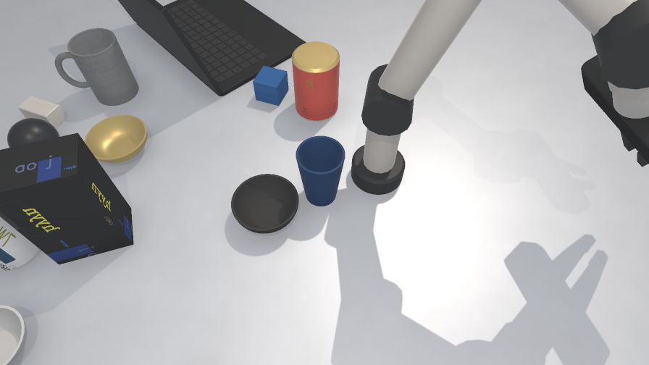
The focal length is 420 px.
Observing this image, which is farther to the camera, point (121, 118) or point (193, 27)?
point (193, 27)

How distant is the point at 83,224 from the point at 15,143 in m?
0.215

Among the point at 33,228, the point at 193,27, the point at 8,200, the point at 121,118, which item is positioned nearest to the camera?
the point at 8,200

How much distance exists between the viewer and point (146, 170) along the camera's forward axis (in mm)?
645

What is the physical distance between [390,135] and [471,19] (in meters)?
0.512

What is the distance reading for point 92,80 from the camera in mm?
684

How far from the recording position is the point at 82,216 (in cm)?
49.3

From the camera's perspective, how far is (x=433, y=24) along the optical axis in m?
0.400

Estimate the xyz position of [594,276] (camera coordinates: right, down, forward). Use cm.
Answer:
(35.2, 12.3, 54.5)

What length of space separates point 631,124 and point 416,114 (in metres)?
0.350

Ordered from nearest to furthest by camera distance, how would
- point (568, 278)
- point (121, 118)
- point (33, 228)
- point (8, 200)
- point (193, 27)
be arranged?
1. point (8, 200)
2. point (33, 228)
3. point (568, 278)
4. point (121, 118)
5. point (193, 27)

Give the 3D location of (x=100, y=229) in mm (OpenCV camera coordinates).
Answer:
(-281, 59, 522)

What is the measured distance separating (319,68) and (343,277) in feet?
0.996

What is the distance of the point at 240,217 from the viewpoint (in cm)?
57.3

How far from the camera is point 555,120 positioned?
2.322 ft

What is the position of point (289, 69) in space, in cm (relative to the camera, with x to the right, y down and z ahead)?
(-6.6, -21.2, 78.4)

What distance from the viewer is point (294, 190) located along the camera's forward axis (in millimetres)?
580

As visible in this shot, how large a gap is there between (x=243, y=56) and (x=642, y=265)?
713 millimetres

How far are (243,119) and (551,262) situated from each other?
51.2 cm

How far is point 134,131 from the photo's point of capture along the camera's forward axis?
2.229 ft

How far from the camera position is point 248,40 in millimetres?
817

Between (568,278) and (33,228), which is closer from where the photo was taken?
(33,228)

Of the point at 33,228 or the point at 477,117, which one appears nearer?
the point at 33,228
